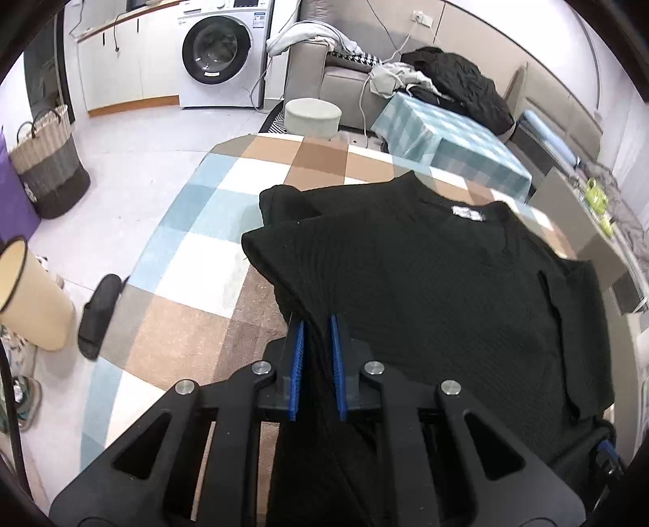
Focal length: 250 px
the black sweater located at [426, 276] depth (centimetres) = 21.7
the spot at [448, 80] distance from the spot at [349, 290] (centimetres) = 170.3
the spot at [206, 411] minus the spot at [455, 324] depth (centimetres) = -12.9
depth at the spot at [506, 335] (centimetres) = 19.2
